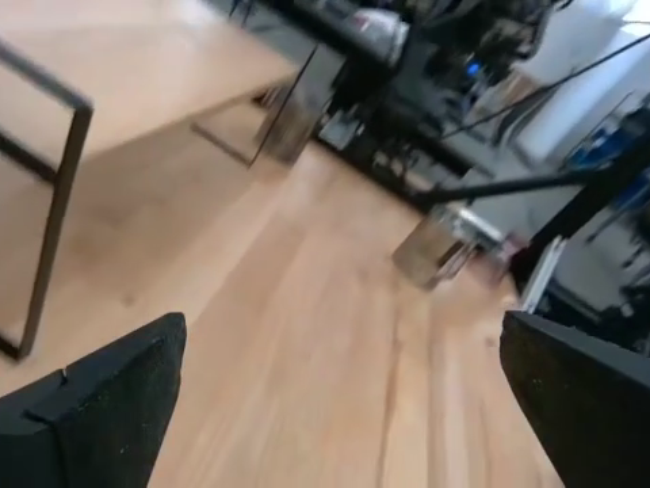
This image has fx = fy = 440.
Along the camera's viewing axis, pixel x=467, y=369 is 20.7 in out.
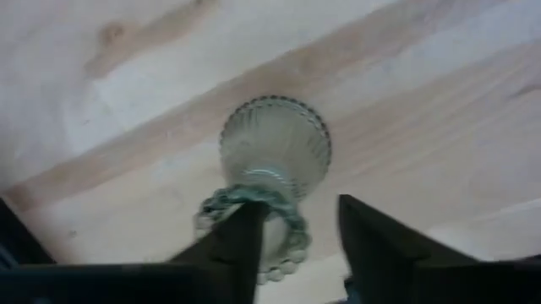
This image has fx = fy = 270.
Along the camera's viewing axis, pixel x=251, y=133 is 5.5 in out.
